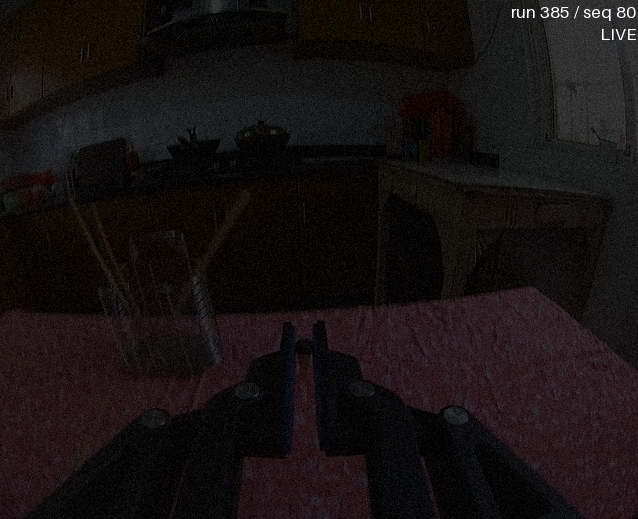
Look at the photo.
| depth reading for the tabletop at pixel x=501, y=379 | 32 cm. |
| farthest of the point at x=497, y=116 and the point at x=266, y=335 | The point at x=497, y=116. |
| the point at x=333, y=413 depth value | 7 cm. |
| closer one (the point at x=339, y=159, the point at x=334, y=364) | The point at x=334, y=364. |
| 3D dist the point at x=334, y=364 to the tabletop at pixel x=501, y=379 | 34 cm. |
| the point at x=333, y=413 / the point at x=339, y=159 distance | 186 cm. |
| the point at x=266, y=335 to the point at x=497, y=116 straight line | 171 cm. |
